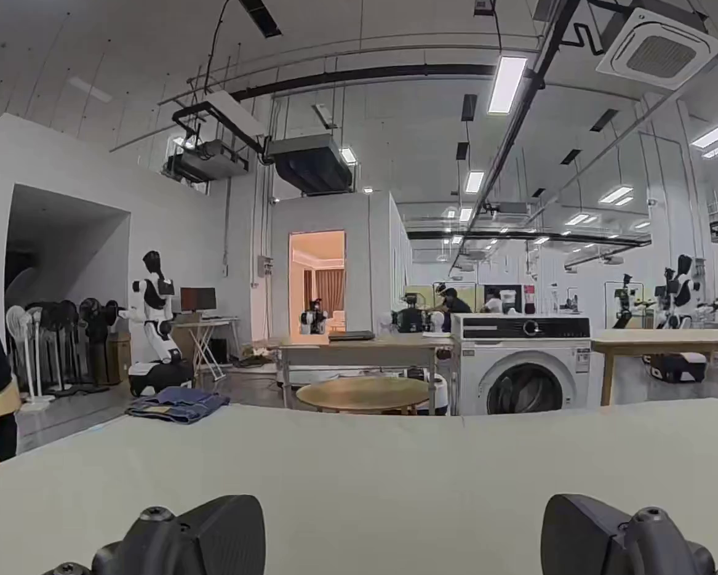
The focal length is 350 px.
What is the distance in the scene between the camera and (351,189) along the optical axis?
6835mm

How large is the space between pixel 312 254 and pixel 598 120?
7.072 m

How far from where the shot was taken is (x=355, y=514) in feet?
1.444

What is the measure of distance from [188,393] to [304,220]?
6.010 m

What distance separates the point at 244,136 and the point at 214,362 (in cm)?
348.3

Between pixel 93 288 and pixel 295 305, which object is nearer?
pixel 93 288

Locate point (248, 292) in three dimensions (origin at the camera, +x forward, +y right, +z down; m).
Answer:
(6.042, -1.957, 0.047)

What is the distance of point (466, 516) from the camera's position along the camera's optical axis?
1.363ft

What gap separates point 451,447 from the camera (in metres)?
0.694

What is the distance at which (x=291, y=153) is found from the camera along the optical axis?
528.8cm

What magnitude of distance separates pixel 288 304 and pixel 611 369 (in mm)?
5975

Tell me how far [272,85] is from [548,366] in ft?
14.156

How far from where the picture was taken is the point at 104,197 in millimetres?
3870

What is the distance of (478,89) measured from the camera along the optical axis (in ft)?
19.775

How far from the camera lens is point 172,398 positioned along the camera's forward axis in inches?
37.87

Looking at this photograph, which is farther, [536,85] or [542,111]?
[542,111]

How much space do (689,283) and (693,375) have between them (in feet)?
3.585

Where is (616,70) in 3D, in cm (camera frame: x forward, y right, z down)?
(245.4, 242.8, -230.7)

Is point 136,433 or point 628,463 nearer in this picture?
point 628,463

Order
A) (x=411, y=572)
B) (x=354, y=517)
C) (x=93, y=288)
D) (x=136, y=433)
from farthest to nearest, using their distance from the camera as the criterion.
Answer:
(x=93, y=288)
(x=136, y=433)
(x=354, y=517)
(x=411, y=572)

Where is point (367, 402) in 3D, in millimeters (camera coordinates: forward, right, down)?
(1617, 36, 551)

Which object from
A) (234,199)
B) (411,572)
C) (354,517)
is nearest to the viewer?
(411,572)

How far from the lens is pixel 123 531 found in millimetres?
342
